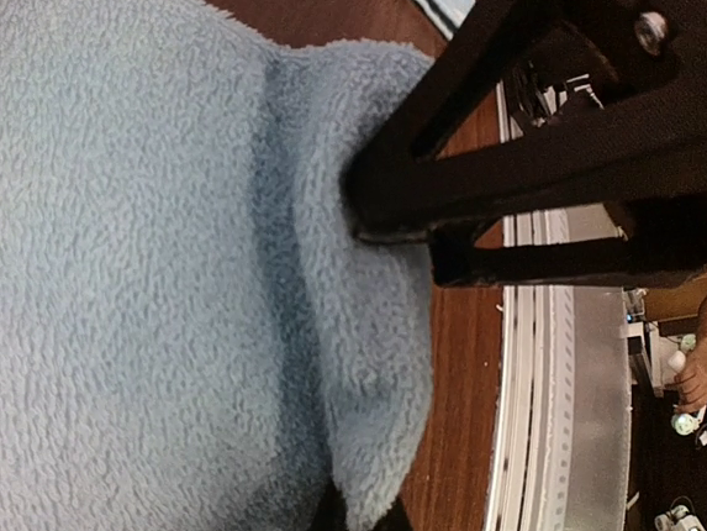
Query: What distance separates the spot at pixel (98, 115) from the camera? [cm]
Result: Around 6.3 cm.
Query: What distance separates the spot at pixel (146, 98) from the camera? [cm]
Result: Around 7.2 cm.
Query: What distance separates the spot at pixel (256, 427) from the camera? [cm]
Result: Around 7.7 cm.
Query: What distance separates the spot at pixel (305, 35) from the camera? [cm]
Result: Around 12.6 cm.
Query: What distance separates the spot at pixel (80, 343) from the camera? [cm]
Result: Around 5.6 cm.
